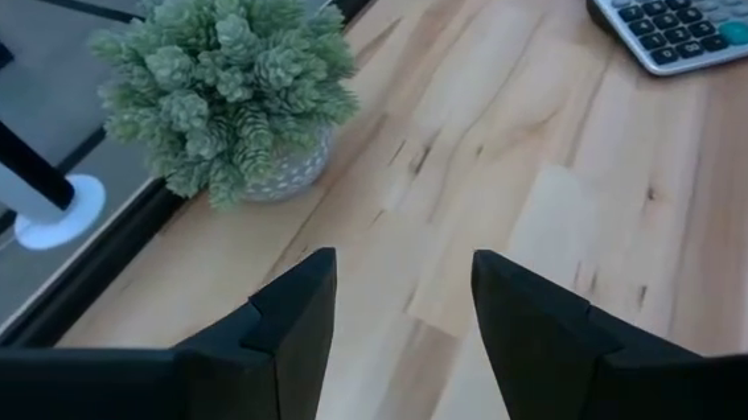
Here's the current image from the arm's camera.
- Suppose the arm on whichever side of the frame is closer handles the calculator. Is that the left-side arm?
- no
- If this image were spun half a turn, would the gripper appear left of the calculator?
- no
